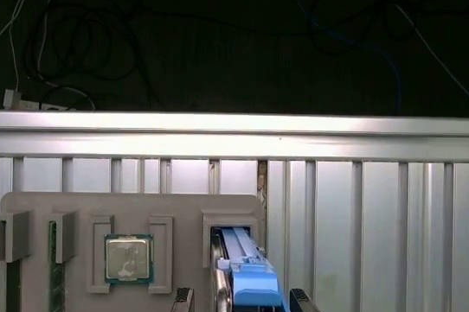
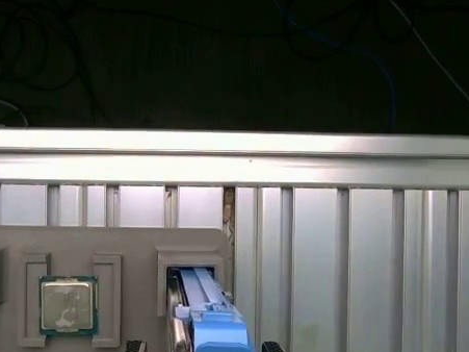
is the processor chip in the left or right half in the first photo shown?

left

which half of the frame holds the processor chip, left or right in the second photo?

left

